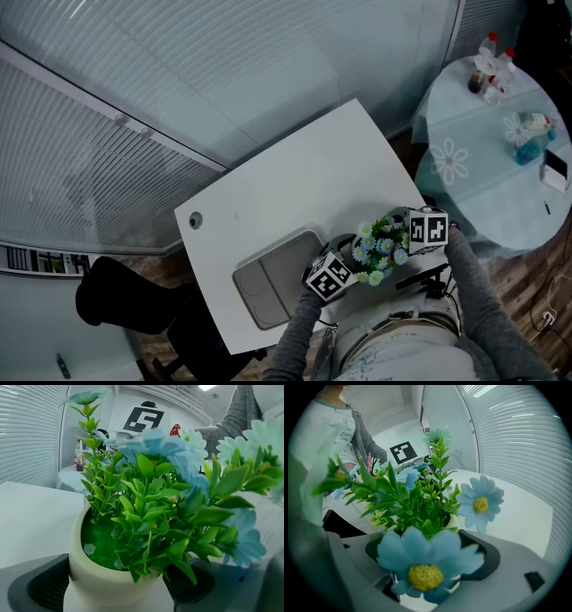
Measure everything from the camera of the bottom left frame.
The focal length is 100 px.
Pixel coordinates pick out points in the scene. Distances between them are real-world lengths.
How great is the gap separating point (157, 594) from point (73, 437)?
1166mm

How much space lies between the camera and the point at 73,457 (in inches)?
32.18

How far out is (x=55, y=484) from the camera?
1.989 feet

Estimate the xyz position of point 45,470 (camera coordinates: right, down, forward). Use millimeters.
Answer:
(-638, -217, 456)

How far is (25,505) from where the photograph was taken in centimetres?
13.1

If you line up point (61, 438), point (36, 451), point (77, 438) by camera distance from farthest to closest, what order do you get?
point (77, 438) → point (61, 438) → point (36, 451)

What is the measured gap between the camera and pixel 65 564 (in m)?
0.060

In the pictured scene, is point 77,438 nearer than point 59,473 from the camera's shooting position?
No

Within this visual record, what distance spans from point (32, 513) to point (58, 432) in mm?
744

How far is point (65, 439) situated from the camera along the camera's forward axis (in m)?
0.601

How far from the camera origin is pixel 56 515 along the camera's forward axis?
156 mm

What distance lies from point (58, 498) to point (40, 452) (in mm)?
511

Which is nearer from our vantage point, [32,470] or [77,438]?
[32,470]

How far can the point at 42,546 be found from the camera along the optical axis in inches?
3.56

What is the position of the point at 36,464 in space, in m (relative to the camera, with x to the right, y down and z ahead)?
(-0.608, -0.226, 0.361)

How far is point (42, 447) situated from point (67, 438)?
315mm

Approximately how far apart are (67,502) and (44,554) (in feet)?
0.505

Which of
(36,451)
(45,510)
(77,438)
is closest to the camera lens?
(45,510)

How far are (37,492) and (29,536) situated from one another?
17.6cm

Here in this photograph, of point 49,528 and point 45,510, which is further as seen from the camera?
point 45,510

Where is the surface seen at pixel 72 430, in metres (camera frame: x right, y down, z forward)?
(-0.594, -0.647, 0.659)

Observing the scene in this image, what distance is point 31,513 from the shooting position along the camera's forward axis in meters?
0.122

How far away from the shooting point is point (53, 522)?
0.452 ft
